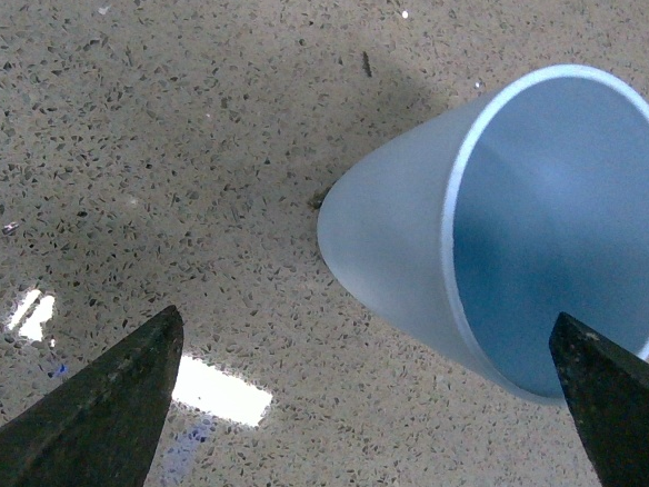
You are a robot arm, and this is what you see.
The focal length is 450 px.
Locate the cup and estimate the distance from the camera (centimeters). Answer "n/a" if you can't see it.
(413, 250), 9.5 cm
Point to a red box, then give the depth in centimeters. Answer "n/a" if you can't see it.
n/a
